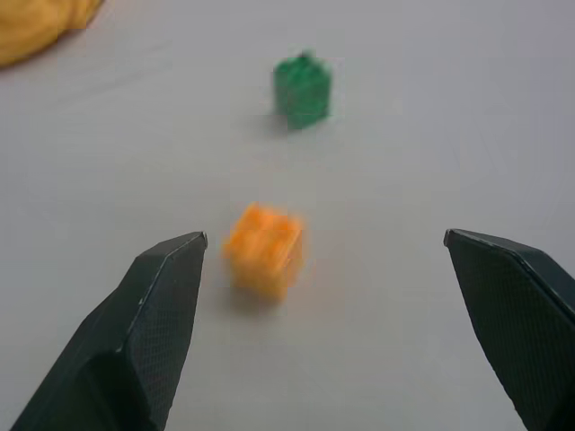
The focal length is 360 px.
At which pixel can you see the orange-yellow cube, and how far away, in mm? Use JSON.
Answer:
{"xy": [263, 248], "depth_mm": 172}

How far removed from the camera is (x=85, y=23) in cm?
40.1

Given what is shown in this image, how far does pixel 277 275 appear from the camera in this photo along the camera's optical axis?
0.168 meters

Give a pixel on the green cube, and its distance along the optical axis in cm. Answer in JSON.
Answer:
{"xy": [304, 91], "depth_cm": 24.8}

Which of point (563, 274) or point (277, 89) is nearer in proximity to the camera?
point (563, 274)

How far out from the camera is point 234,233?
7.03 inches

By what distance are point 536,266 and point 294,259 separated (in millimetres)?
123

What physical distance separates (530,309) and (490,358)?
0.059ft

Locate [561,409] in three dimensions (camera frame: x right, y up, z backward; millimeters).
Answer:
(49, -34, -62)

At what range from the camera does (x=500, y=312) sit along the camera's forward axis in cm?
7.5

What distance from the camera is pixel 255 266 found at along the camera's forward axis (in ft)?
0.553

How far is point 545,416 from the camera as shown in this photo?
0.208 ft

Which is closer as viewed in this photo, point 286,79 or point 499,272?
point 499,272

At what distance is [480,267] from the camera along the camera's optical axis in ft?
0.275

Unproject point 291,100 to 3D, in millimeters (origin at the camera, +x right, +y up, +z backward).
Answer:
(3, 85, -257)

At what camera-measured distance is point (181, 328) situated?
0.255ft

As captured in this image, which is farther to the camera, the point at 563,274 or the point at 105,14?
the point at 105,14
